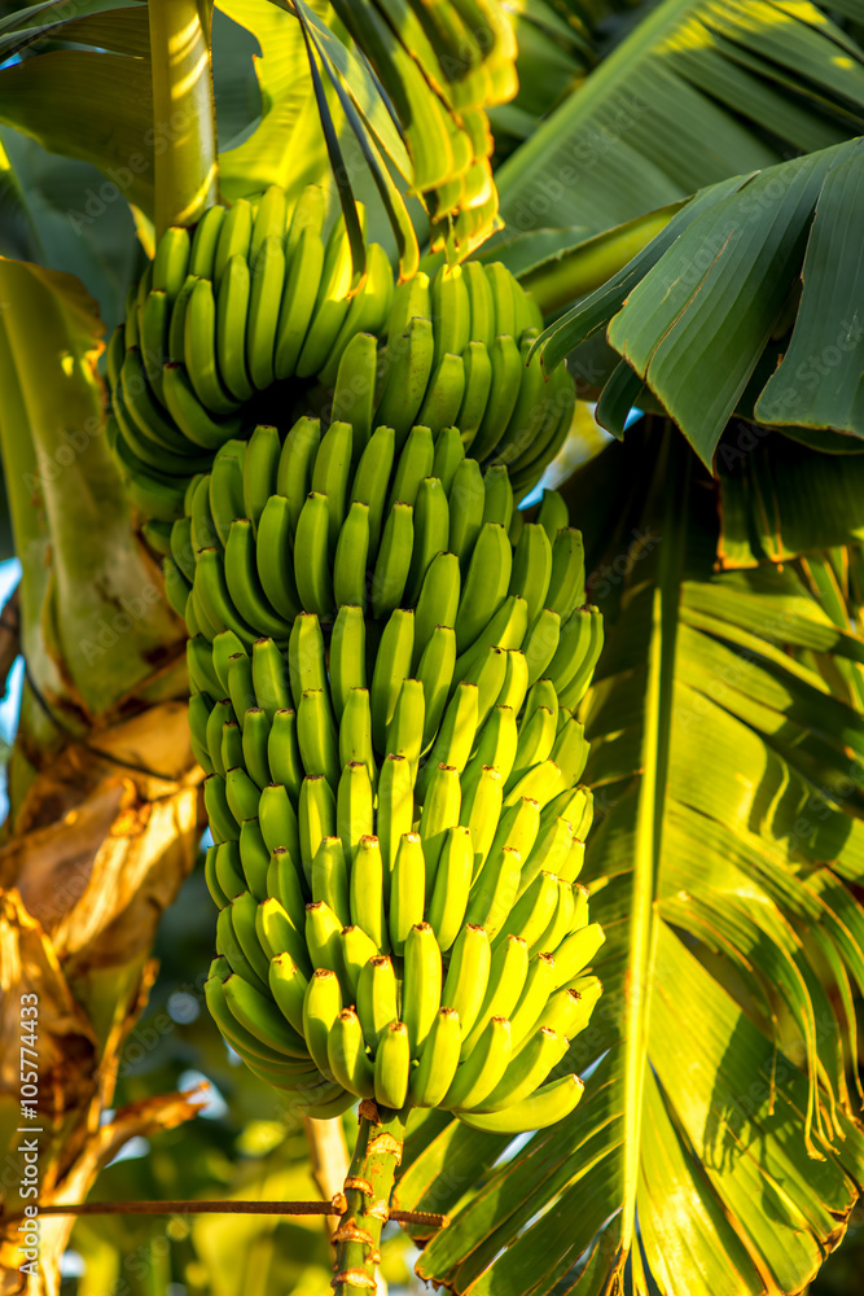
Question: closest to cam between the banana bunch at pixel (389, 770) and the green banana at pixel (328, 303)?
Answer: banana bunch

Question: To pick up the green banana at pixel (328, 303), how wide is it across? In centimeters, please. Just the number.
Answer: 3.3

